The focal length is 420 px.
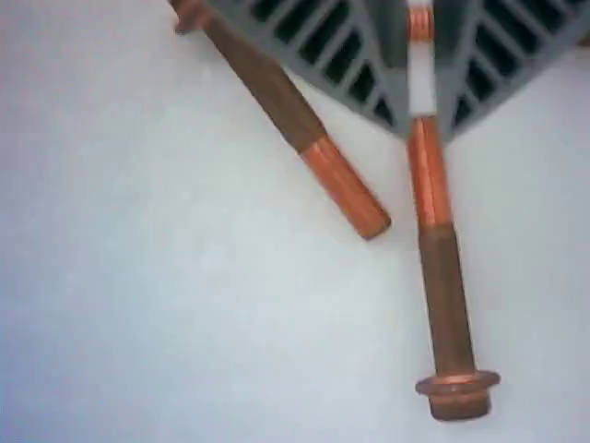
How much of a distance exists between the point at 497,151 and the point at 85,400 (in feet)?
0.829

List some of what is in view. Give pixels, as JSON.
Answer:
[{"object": "gripped bolt", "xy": [441, 276]}, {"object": "loose bolt", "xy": [303, 138]}]

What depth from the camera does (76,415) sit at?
9.02 inches

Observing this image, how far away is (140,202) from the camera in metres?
0.224

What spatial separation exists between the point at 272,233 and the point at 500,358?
0.132 metres

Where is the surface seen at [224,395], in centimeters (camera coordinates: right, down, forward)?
(-3.2, 9.6, 22.5)

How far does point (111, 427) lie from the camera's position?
228 mm

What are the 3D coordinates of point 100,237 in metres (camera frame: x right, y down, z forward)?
(-0.100, 0.012, 0.226)

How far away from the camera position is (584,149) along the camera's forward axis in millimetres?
207

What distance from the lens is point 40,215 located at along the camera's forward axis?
228mm

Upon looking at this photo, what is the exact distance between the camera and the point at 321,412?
0.728 ft

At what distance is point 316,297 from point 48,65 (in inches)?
7.44

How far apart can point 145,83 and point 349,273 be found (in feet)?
0.481

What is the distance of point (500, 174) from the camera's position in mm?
211

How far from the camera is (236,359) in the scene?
0.736ft
